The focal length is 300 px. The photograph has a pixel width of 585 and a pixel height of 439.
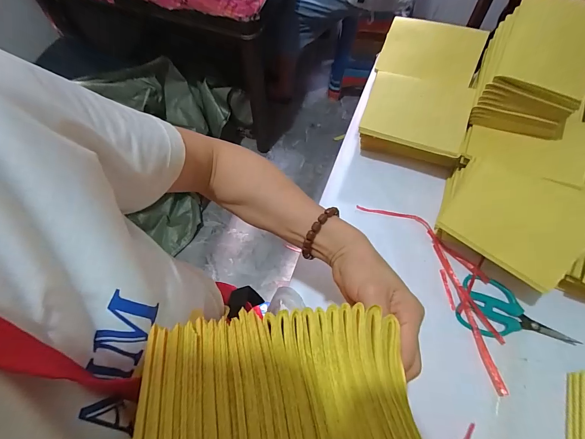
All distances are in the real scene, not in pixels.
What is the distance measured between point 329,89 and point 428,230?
4.951ft

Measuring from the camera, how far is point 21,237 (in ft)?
0.484

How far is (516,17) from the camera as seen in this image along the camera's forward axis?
476 millimetres

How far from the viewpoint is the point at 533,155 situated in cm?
46.2

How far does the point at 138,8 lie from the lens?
1.048m

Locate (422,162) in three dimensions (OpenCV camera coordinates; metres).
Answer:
(0.229, -0.100, 0.532)

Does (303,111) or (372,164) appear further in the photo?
(303,111)

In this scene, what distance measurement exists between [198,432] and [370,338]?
0.101 m

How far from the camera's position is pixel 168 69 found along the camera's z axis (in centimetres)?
119.0

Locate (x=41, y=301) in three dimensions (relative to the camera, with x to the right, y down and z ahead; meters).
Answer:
(-0.125, 0.041, 0.150)

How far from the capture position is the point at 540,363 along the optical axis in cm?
40.7

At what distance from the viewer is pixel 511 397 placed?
0.394m

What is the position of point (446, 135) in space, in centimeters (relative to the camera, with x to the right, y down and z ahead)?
(29.0, -15.7, 56.6)

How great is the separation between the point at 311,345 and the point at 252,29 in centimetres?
108.3

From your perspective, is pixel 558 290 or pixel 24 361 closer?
pixel 24 361

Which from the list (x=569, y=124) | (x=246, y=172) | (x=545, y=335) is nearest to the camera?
(x=246, y=172)

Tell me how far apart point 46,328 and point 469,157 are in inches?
20.70

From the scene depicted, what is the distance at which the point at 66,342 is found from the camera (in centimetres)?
15.3

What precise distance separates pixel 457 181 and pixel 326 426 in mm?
449

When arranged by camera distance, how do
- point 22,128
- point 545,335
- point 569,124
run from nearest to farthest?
point 22,128
point 545,335
point 569,124

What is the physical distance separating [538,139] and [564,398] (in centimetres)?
36.4

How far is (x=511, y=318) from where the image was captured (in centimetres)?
43.2

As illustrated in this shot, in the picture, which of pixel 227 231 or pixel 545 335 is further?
pixel 227 231
